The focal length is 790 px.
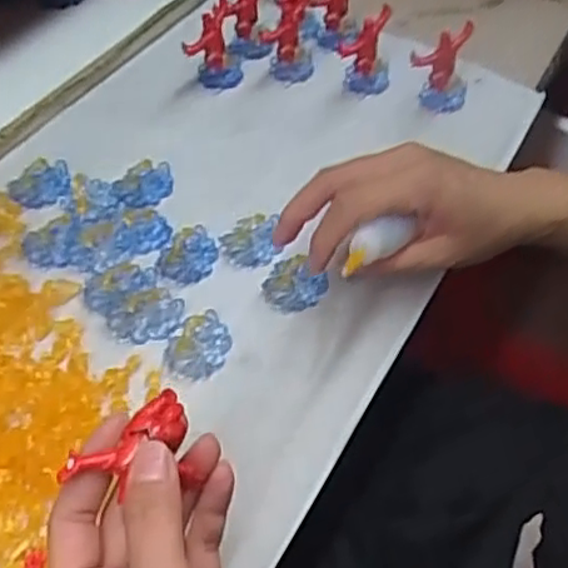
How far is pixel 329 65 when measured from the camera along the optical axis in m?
0.527

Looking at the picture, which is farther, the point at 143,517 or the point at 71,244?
the point at 71,244

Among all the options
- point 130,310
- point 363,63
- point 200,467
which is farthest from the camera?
point 363,63

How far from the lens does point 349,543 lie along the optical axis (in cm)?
42.9

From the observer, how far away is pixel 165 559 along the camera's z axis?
246 mm

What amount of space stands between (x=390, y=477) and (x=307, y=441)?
0.379ft

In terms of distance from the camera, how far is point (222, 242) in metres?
0.434

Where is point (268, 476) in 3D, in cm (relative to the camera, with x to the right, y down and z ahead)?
(-0.7, 8.6, 35.6)

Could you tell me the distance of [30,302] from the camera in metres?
0.405

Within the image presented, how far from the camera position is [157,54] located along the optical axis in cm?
53.0

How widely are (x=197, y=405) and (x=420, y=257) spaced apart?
13.1 cm

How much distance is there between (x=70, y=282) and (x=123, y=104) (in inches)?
5.72

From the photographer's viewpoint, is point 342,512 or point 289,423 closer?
point 289,423

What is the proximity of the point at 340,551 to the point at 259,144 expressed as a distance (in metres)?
0.248

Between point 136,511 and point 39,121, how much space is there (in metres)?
0.298

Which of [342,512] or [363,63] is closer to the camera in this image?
[342,512]

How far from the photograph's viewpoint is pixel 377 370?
0.393 metres

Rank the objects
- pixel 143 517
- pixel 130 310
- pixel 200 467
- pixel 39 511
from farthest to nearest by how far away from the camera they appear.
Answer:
pixel 130 310, pixel 39 511, pixel 200 467, pixel 143 517

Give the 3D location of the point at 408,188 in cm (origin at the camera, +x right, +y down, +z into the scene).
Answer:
(5.9, -4.6, 37.2)

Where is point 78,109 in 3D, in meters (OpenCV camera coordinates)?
(-0.128, -0.109, 0.489)

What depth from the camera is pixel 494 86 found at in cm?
53.1

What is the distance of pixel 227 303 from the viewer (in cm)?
41.1

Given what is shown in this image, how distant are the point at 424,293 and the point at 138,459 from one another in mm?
201
